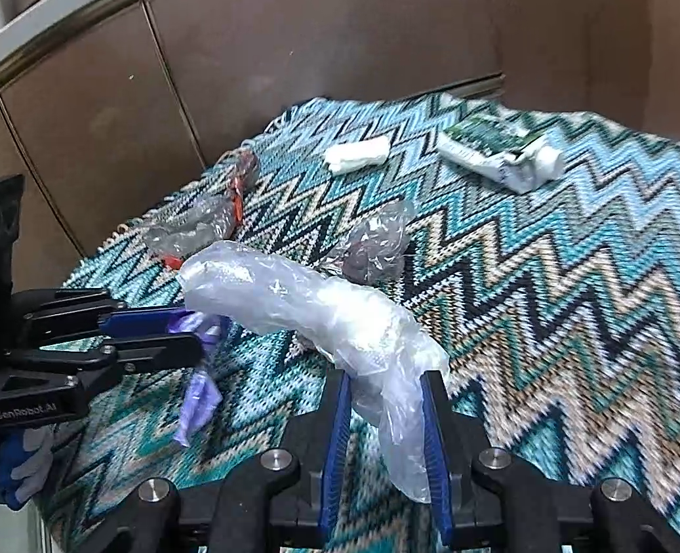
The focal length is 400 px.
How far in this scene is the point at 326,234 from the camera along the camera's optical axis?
1.064 ft

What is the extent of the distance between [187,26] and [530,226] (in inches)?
20.26

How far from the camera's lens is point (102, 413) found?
0.245 metres

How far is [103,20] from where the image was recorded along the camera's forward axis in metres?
0.405

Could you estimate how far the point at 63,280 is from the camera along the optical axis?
1.903ft

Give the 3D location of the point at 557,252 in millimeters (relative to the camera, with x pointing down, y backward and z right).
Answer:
(-17, -242, 144)

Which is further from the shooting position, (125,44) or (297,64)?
(297,64)

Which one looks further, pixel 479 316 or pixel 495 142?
pixel 495 142

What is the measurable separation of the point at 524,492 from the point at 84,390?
16.9 centimetres

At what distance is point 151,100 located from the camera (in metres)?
0.504

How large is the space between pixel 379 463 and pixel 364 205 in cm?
22.3

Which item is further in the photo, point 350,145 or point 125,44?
point 125,44

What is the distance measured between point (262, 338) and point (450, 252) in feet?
0.456

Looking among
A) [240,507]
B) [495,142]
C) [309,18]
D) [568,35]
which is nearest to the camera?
[240,507]

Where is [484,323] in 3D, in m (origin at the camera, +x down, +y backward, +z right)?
(0.027, -0.219, 0.082)

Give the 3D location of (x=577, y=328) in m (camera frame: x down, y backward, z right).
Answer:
(0.029, -0.195, 0.131)

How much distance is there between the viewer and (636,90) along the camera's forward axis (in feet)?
2.716

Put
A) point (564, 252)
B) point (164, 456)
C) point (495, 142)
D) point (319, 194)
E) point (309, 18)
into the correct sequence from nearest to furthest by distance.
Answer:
point (164, 456) < point (564, 252) < point (495, 142) < point (319, 194) < point (309, 18)

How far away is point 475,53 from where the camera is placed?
2.088 feet

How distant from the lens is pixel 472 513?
6.6 cm

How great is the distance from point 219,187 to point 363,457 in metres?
0.360

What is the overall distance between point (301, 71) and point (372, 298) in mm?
544

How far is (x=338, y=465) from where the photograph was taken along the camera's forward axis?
0.086 metres
